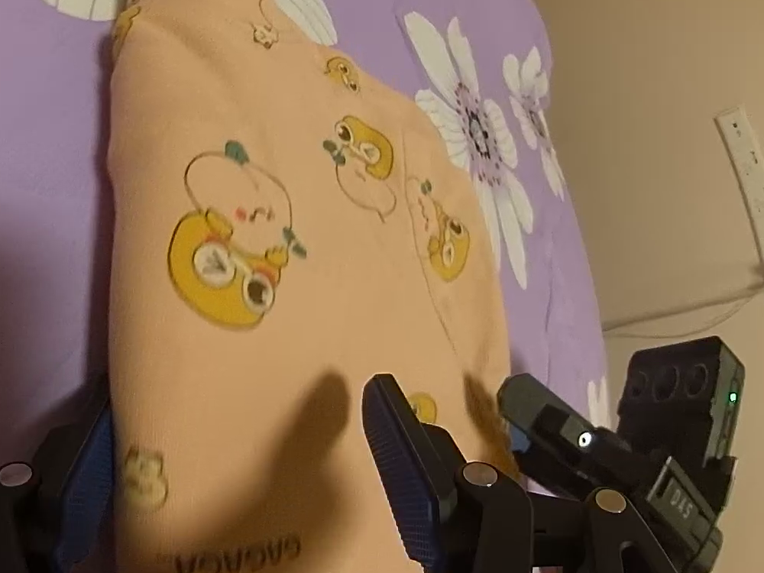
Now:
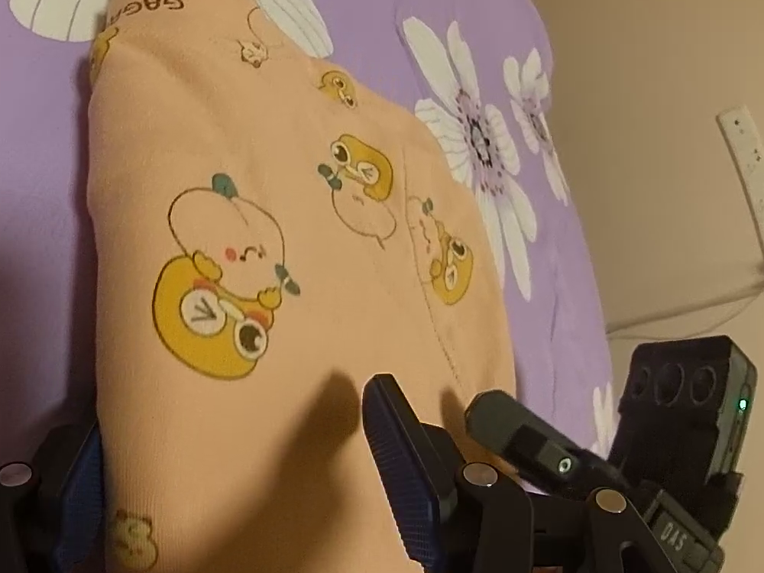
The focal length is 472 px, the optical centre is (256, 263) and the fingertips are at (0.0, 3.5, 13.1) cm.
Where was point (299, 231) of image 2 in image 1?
[304, 200]
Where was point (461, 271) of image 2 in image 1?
[458, 249]
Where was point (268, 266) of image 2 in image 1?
[276, 228]
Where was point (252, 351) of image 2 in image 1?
[258, 304]
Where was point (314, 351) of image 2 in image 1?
[317, 311]
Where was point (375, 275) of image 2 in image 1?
[376, 246]
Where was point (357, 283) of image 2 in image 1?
[358, 251]
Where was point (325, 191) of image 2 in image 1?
[330, 165]
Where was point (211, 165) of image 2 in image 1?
[224, 133]
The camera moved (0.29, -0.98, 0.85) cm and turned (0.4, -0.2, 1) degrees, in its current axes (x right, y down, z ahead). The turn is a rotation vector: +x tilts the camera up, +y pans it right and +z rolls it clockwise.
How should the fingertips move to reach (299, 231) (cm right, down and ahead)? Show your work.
Match in image 1: (304, 200)
Lens distortion: small
Without the rotation = (304, 200) rotated by (-0.4, 0.2, -1) degrees = (305, 202)
Disparity in y = 202 − 231 = -29 px
Pixels from centre = 202 − 263 = -61 px
Depth = (focal length × move down − pixels from centre × move ahead) / disparity = (472 × (-0.98) − (-61) × 0.85) / (-29) = (-462.56 − (-51.85)) / (-29) = -410.71 / (-29) = 14.2 cm
Right of the camera = (x − centre x) × depth / focal length = (299 − 256) × 14.2 / 472 = 1.3 cm
Down from the camera = (y − centre y) × depth / focal length = (231 − 263) × 14.2 / 472 = -1.0 cm
Offset = (right, down, depth) − fingertips = (1.3, -1.0, 14.2) − (0.0, 3.5, 13.1) = (1.3, -4.5, 1.1) cm
Between the fingers? no
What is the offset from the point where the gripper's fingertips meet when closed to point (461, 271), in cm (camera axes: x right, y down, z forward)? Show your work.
Match in image 1: (458, 249)
Lens distortion: too large to triangulate
Depth ≈ 19.2 cm
Right of the camera ≈ 9.0 cm
Down from the camera ≈ 0.4 cm
Offset = (right, down, depth) − fingertips = (9.0, 0.4, 19.2) − (0.0, 3.5, 13.1) = (9.0, -3.1, 6.1) cm
Between the fingers? no
